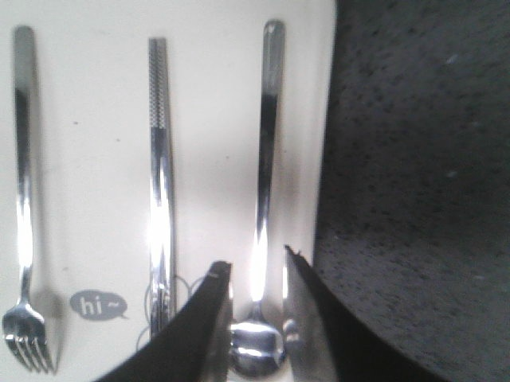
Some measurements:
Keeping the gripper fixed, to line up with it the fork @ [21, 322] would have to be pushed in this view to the right.
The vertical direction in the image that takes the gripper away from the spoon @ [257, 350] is up.
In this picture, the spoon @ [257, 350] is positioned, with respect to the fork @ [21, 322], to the right.
